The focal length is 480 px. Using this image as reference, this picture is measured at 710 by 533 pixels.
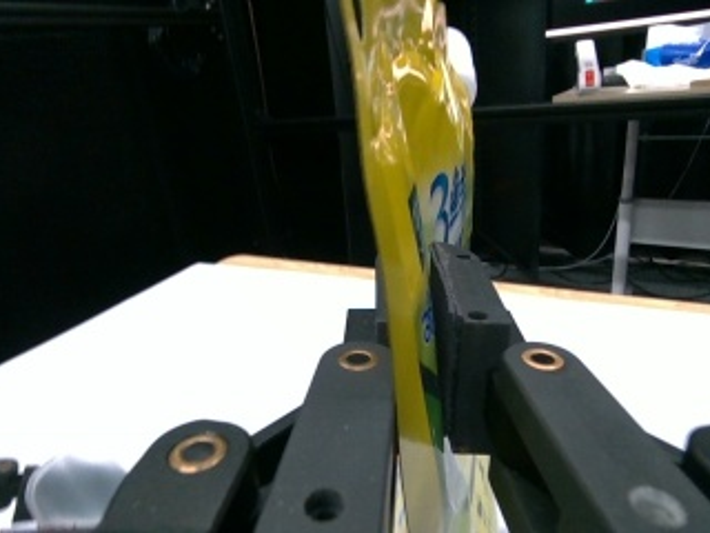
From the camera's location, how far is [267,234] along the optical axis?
157.0 cm

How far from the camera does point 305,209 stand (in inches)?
64.37

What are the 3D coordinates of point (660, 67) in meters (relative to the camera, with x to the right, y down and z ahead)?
(0.732, -0.477, 1.111)

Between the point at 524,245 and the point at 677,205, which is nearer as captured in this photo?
the point at 677,205

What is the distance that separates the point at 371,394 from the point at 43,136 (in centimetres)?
122.0

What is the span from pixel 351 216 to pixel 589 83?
2.684ft

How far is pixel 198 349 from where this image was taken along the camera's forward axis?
0.431m

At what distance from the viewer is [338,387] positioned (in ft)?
0.219

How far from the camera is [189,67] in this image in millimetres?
1322

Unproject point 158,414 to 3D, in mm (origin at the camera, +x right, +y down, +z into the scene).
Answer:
(-140, 106, 353)

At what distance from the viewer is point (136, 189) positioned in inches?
48.87

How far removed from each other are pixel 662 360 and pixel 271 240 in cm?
136.3

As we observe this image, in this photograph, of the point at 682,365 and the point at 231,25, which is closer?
the point at 682,365

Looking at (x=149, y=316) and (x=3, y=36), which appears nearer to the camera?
(x=149, y=316)

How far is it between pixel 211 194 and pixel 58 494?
4.278 ft

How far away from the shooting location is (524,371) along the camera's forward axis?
0.067 meters

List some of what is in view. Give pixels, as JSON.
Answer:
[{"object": "pouch", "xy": [400, 223]}]

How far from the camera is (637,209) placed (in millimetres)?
1497
